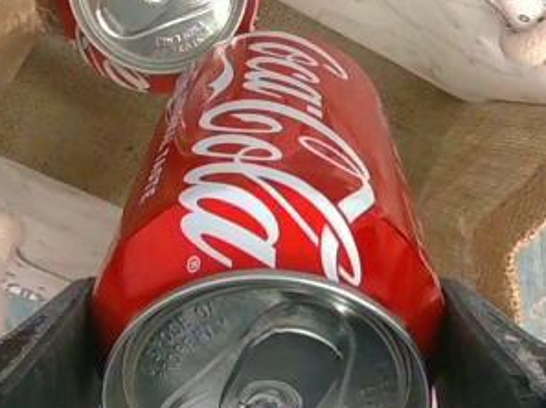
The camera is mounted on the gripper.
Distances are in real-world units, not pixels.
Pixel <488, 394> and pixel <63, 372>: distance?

6.4 cm.

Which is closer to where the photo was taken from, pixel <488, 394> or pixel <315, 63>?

Pixel <488, 394>.

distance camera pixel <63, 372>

11.0 cm.

